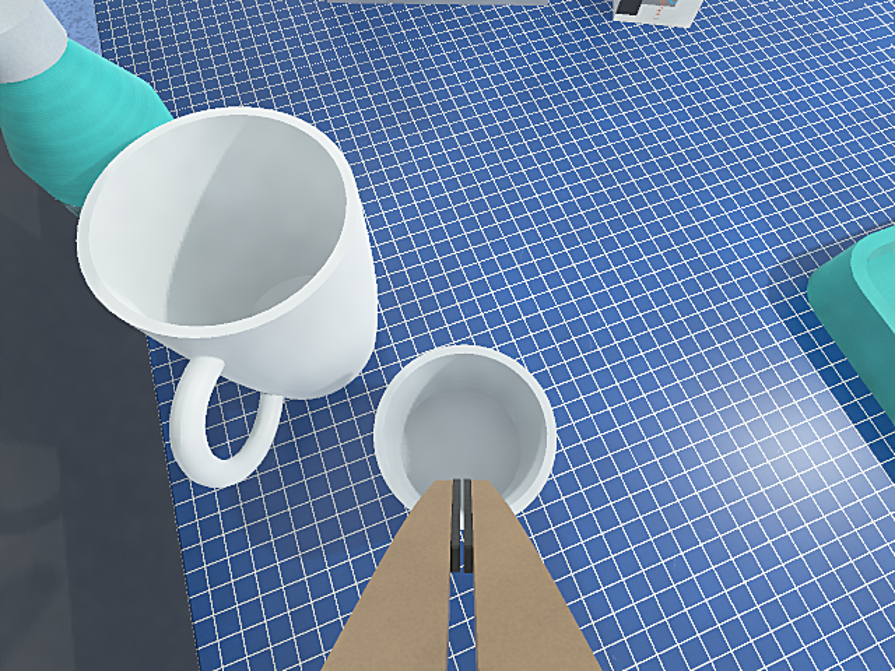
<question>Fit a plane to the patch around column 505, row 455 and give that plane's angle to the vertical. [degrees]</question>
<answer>90</answer>
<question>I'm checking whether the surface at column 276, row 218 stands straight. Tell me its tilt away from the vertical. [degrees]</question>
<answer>4</answer>
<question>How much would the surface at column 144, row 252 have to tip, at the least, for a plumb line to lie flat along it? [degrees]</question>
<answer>1</answer>
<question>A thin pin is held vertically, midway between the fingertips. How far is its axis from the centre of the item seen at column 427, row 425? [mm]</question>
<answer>24</answer>
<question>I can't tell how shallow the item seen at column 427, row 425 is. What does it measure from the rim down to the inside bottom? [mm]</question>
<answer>45</answer>
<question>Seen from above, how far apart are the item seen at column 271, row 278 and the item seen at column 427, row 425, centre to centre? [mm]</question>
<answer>101</answer>
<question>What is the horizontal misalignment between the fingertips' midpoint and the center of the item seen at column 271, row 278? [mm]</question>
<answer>115</answer>
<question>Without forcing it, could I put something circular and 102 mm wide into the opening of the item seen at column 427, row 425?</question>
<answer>nope</answer>
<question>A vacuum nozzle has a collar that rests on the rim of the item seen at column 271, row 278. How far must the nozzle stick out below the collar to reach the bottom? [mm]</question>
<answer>105</answer>
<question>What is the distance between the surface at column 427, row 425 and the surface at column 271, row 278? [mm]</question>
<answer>116</answer>
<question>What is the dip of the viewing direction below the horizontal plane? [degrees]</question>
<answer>69</answer>
